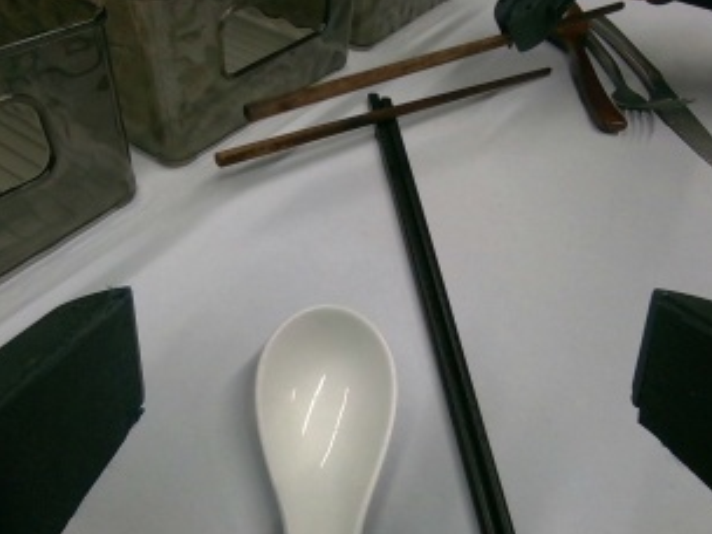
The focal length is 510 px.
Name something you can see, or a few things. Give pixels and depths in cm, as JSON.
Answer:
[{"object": "fork", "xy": [624, 99], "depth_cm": 33.1}, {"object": "white tabletop", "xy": [570, 282], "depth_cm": 21.8}, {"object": "white ceramic spoon", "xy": [326, 422], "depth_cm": 14.7}]

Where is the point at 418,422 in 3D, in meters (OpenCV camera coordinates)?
(0.020, 0.050, 0.165)

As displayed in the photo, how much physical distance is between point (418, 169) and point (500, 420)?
0.135m

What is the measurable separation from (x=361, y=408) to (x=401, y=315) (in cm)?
5.1

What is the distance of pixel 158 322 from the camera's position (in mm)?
177

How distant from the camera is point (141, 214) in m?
0.211

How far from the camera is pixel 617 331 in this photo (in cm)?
20.2

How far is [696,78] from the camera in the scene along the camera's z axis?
0.371 meters

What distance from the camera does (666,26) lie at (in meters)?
0.433

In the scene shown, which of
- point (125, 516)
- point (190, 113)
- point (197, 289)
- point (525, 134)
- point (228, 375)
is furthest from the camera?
point (525, 134)

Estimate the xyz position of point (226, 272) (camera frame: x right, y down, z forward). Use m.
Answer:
(-0.050, 0.002, 0.196)

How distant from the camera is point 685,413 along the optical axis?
7.7 centimetres

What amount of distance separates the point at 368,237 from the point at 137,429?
11.7cm

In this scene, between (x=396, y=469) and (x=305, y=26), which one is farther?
(x=305, y=26)

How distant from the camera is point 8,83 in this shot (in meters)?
0.147

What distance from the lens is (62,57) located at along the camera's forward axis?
0.158 meters

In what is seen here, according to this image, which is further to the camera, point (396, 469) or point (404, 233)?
point (404, 233)

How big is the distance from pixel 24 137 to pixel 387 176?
0.560ft
